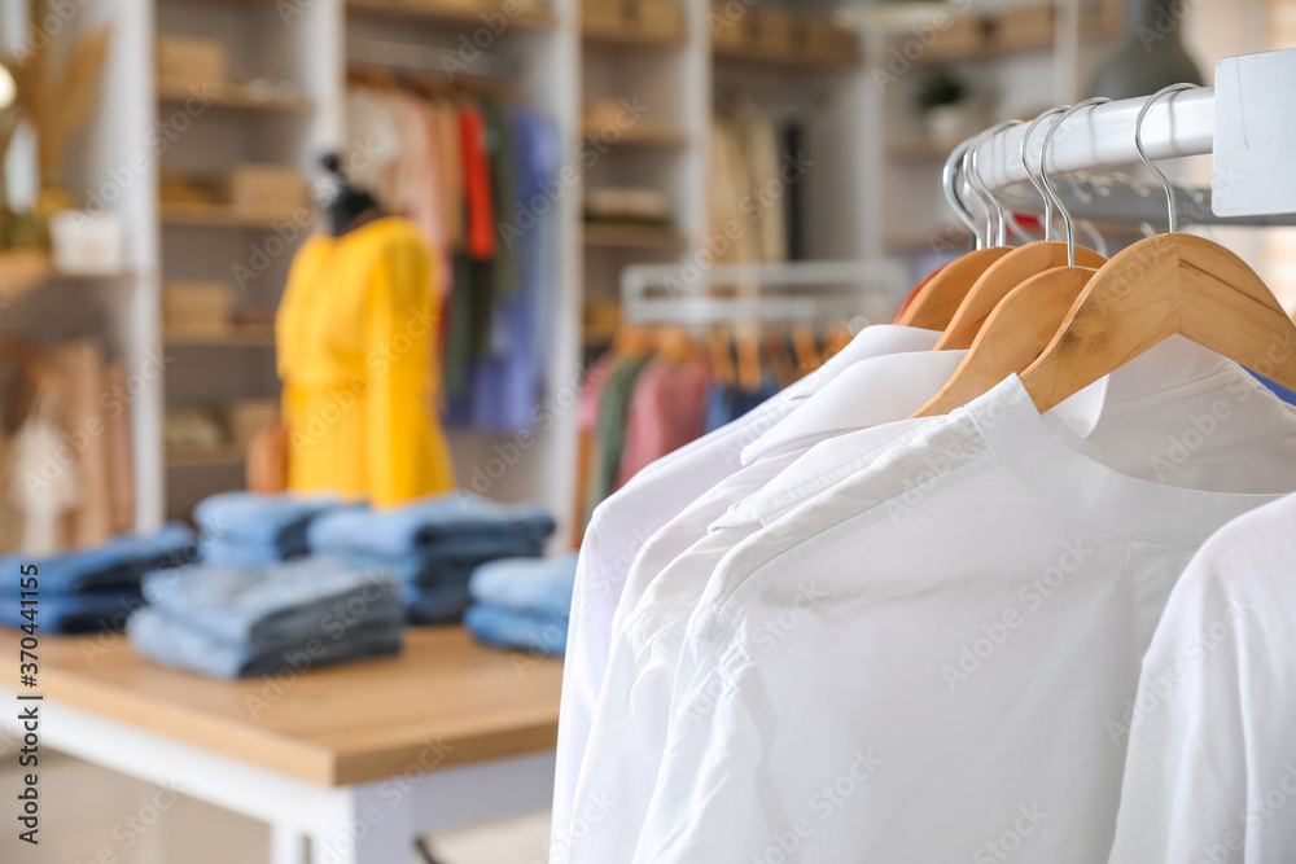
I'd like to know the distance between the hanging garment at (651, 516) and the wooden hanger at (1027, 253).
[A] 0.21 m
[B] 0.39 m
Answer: B
